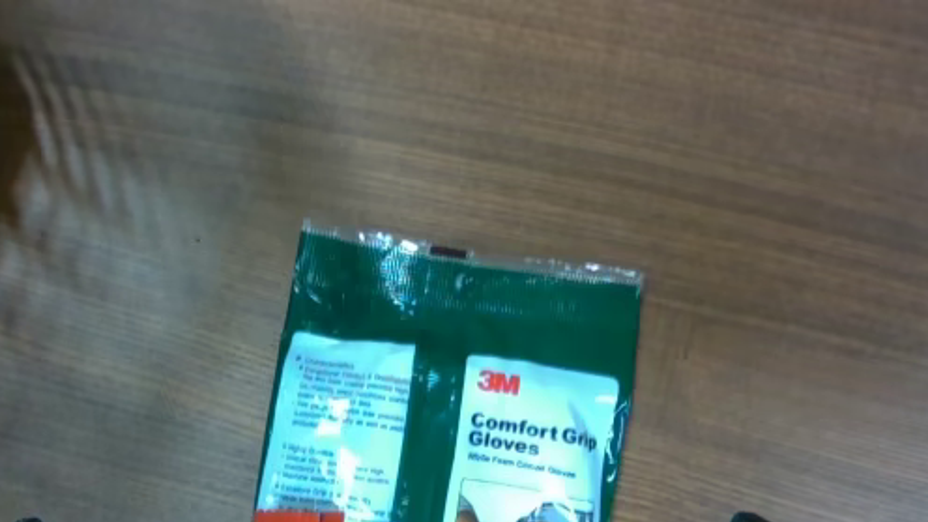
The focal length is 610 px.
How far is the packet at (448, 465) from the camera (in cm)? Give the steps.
Actual size ≈ 13.6 cm
Endpoints: (267, 439), (615, 489)
Apparent size = √((615 - 267)² + (489 - 439)²) = 352 px
Depth = focal length × actual size / apparent size = 610 × 13.6 / 352 = 23.6 cm
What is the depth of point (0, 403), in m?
0.252
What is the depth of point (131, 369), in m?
0.253
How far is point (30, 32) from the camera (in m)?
0.278
